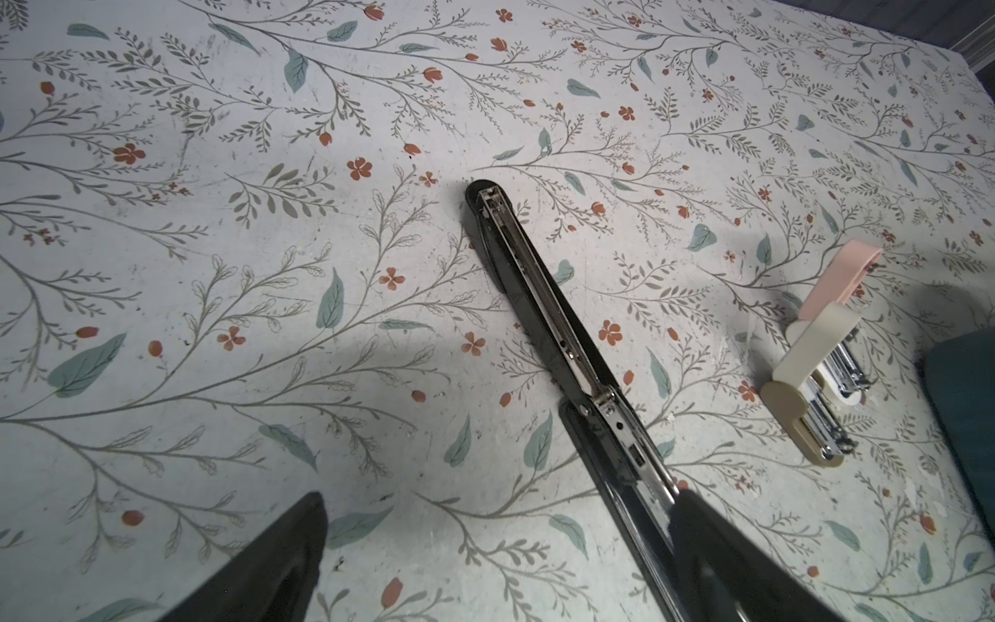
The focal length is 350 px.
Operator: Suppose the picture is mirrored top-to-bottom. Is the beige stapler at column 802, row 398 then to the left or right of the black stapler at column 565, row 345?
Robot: Right
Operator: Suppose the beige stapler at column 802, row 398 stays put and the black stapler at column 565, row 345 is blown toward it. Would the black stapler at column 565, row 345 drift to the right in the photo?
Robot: Yes
